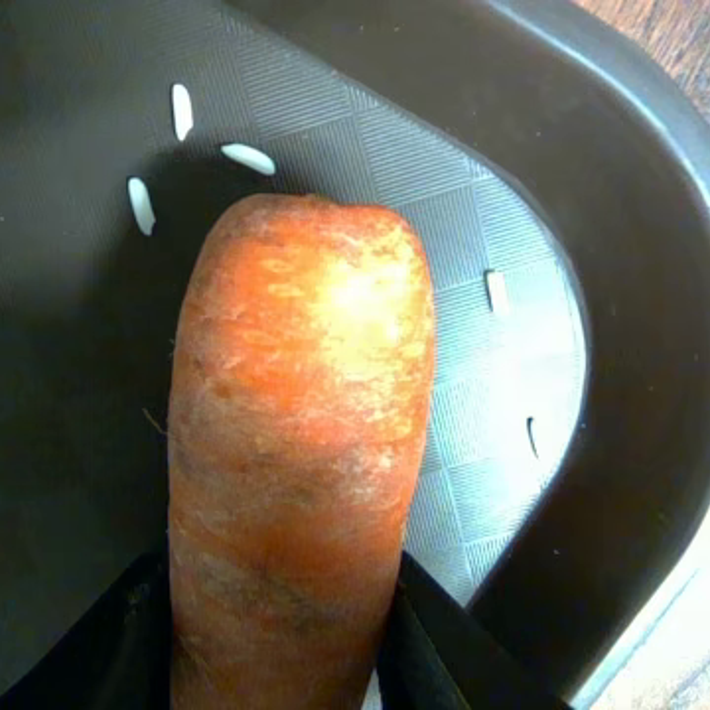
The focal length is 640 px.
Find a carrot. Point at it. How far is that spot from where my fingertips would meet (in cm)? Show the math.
Where the fingertips would meet: at (266, 583), depth ≈ 9.5 cm
Carrot: at (304, 334), depth ≈ 6.6 cm
Forward = object depth − fingertip depth = 6.6 − 9.5 = -2.9 cm
Right of the fingertips ≈ 0.4 cm
Down from the fingertips ≈ -3.6 cm
Distance = √(forward² + right² + down²) = √((-2.9)² + 0.4² + (-3.6)²) = 4.6 cm
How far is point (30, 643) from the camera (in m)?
0.100
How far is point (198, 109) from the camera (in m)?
0.080
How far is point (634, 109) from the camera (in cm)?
6.3
